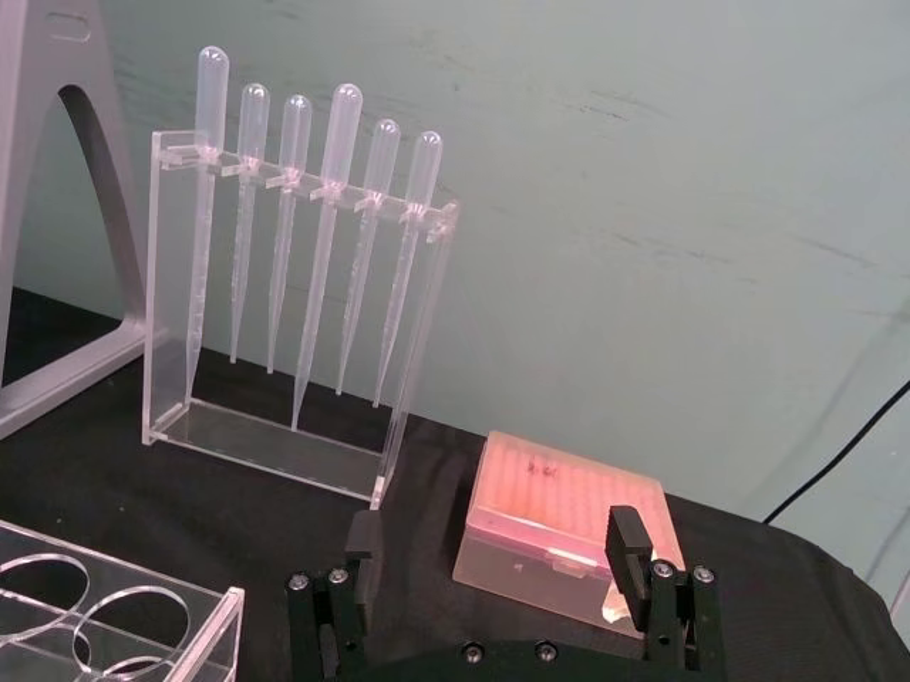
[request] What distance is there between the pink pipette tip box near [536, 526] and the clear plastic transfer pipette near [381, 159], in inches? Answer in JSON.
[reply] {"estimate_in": 8.1}
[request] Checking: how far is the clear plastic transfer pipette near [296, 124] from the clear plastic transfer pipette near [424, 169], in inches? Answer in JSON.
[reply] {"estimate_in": 2.7}
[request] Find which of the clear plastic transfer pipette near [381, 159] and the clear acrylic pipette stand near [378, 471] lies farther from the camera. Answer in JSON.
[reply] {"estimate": "clear acrylic pipette stand"}
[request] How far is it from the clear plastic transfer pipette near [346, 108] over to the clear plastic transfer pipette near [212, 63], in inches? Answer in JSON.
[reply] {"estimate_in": 2.8}
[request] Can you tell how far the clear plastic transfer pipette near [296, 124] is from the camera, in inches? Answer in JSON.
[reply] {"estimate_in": 11.0}
